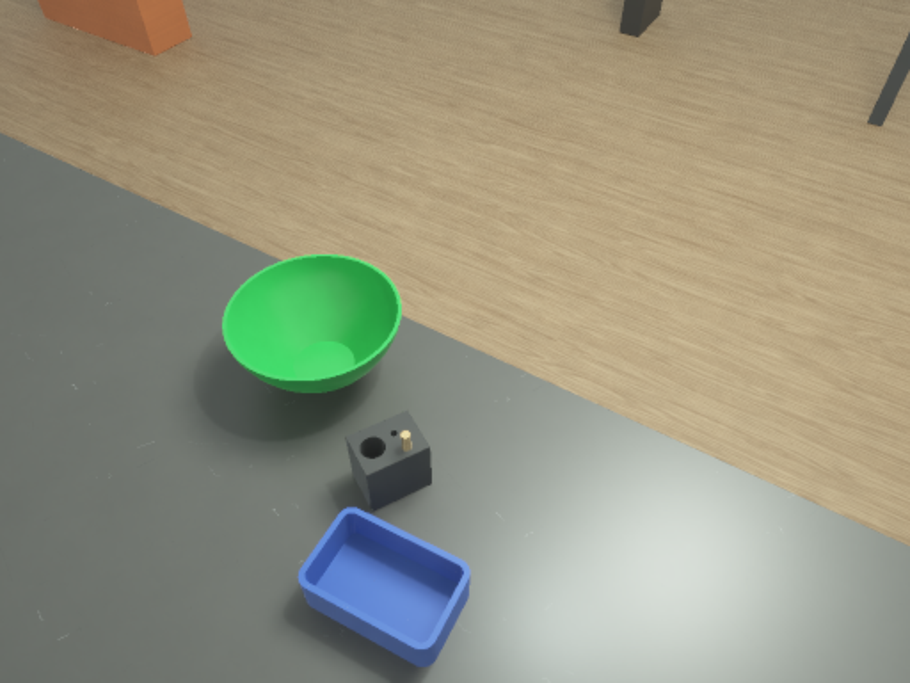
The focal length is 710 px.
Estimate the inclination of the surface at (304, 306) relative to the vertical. around 38°
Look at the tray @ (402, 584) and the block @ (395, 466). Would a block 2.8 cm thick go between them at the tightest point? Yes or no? no
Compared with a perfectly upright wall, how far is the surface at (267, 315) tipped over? around 34°
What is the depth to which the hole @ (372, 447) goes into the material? around 2.7 cm
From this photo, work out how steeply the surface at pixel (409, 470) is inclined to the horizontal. around 90°
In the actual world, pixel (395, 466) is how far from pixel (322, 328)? around 23.1 cm
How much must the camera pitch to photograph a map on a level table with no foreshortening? around 42°
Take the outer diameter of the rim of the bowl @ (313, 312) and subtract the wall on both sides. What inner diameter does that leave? around 17.0 cm
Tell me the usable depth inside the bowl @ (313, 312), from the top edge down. around 7.9 cm
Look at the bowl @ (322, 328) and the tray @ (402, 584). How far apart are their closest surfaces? around 11.8 cm
